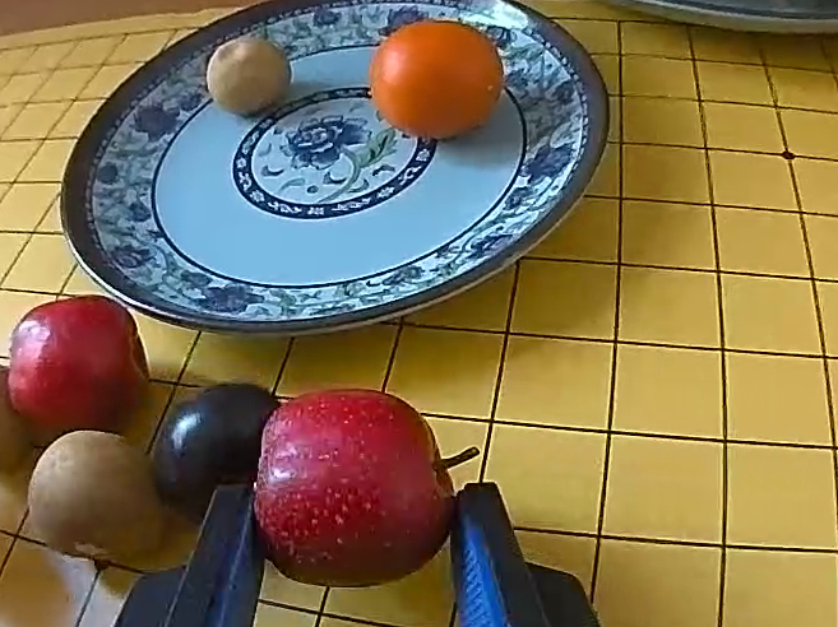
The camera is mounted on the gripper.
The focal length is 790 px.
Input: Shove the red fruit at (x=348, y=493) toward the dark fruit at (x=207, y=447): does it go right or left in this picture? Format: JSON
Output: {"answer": "left"}
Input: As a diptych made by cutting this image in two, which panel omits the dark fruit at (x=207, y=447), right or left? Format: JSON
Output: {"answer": "right"}
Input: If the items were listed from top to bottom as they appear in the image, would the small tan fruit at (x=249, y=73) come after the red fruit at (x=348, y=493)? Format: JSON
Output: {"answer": "no"}
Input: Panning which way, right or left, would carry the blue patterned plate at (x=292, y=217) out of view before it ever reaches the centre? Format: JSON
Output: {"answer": "right"}
